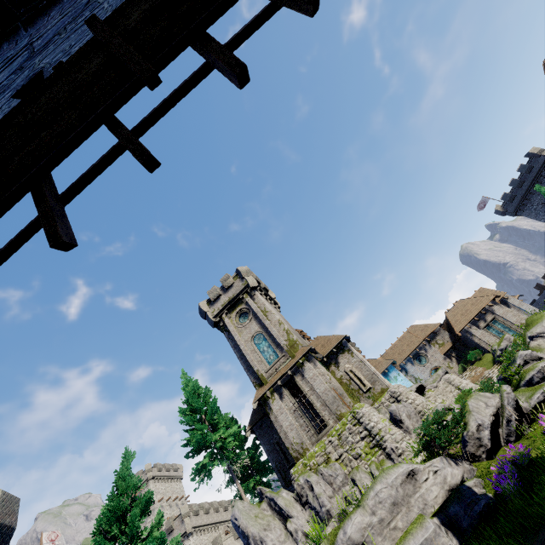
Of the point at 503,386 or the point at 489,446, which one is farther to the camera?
the point at 503,386

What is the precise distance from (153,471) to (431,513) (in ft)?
242

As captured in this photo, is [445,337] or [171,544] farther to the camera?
[445,337]

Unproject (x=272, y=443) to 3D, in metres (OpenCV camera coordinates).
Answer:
(0.04, 15.23, 24.31)

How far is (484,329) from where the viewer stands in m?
33.8

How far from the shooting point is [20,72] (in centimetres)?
325

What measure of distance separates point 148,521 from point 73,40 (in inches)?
3096

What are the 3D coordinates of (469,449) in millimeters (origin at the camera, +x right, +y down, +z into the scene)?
(7449, 6677, 10297)

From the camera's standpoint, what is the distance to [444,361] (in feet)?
120

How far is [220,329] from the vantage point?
3092 centimetres

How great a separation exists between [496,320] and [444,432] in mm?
32345

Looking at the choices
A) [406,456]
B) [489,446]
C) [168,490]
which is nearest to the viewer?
[489,446]

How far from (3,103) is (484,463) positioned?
16.2 meters

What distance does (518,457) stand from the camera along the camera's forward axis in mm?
8680

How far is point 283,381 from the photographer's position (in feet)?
77.4

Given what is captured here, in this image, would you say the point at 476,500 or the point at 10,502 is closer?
the point at 476,500

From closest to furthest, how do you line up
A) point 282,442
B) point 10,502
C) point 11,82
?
1. point 11,82
2. point 10,502
3. point 282,442

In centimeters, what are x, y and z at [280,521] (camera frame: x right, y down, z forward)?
(51, 1561, 1708)

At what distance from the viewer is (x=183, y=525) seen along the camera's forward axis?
46.7 m

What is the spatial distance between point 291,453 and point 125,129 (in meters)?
23.3

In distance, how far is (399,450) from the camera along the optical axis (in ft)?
53.2

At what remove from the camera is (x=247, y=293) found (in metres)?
31.6

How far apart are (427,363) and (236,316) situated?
89.8 feet
